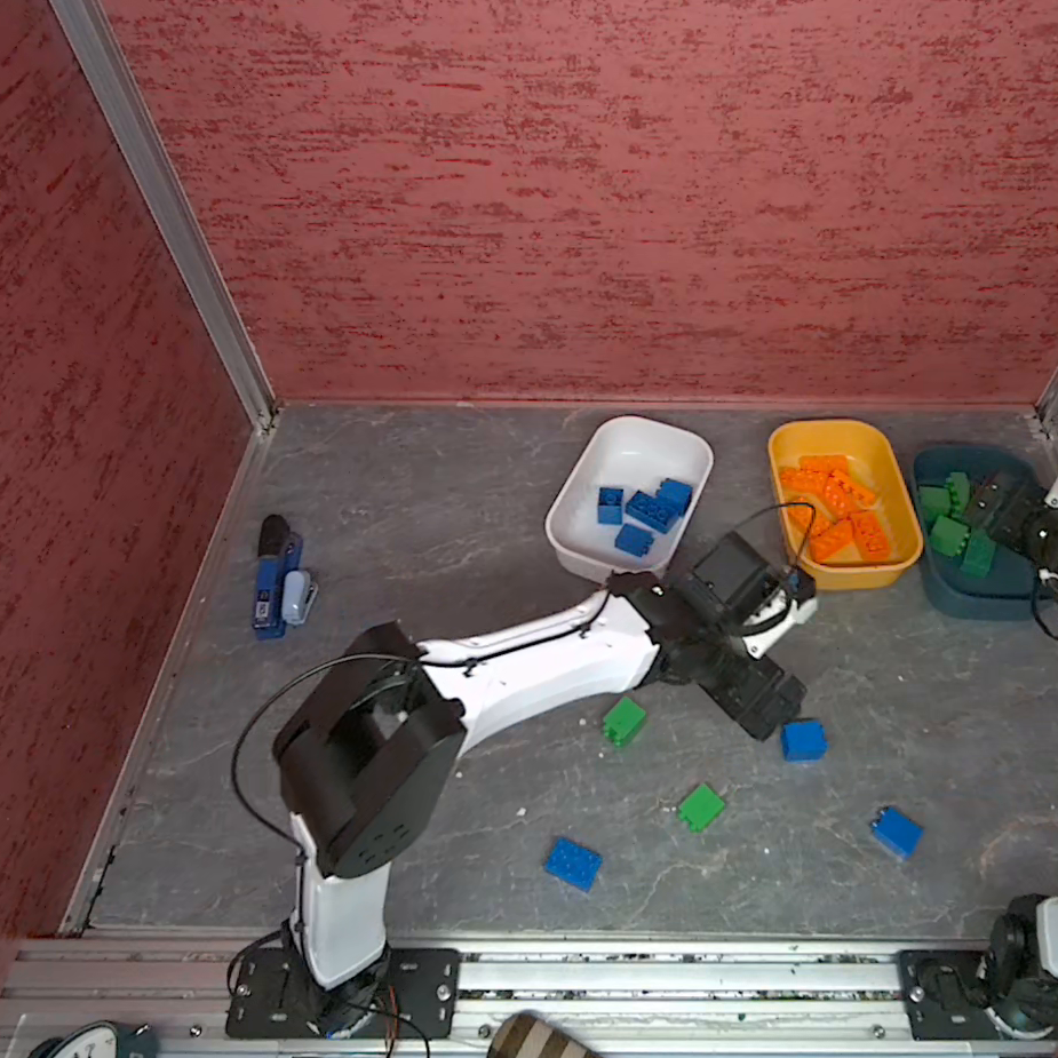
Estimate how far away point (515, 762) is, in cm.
89.9
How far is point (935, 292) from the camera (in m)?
1.113
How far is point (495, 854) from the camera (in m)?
0.835
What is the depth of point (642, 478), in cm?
113.7
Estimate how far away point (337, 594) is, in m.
1.035
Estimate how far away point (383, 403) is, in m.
1.260
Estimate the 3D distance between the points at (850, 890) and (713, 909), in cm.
13.9
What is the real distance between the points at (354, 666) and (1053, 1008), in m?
0.643
